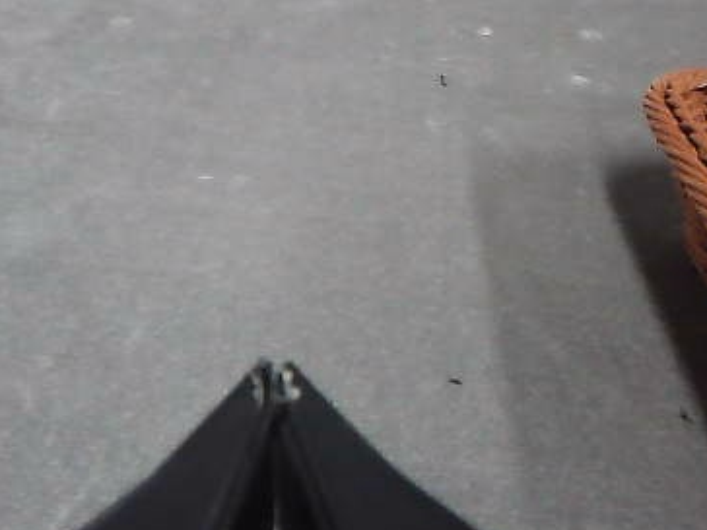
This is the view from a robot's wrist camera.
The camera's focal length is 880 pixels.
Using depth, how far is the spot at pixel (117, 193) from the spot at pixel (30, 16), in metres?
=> approx 0.24 metres
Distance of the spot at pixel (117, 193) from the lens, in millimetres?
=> Approximately 384 millimetres.
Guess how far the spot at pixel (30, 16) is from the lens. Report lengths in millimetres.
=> Depth: 556 millimetres.
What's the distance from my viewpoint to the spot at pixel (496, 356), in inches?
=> Roughly 12 inches from the viewpoint.
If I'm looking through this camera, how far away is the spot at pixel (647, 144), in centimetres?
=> The spot at pixel (647, 144) sits about 44 centimetres away.
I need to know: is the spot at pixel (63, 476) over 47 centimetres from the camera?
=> No.
